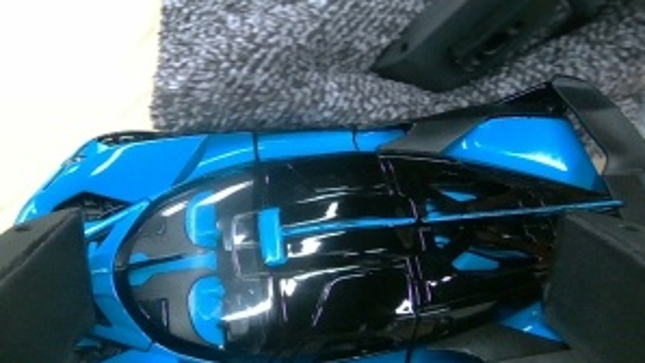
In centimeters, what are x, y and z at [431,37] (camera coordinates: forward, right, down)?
(11.5, 2.5, -3.4)

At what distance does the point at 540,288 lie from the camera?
0.097 metres

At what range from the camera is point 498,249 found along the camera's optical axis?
0.098m

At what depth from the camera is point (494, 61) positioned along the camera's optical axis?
12.2cm

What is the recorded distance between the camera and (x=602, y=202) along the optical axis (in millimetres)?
108

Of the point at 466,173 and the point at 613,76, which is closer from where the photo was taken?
the point at 466,173

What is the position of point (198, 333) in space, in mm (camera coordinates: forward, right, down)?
(84, -23, 28)

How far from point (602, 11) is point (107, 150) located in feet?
0.405

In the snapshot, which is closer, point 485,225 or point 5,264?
point 5,264

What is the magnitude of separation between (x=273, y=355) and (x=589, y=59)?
0.107 m

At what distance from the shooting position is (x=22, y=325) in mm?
58

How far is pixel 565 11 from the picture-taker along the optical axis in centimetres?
11.8

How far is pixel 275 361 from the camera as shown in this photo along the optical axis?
0.084 m

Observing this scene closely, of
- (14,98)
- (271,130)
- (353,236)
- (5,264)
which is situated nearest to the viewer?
(5,264)

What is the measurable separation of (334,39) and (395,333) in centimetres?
6.7

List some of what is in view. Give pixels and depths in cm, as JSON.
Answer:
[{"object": "cloth", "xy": [332, 35], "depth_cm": 11.2}, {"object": "car", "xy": [332, 271], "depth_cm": 8.5}]

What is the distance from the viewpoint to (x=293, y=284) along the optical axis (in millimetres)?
84
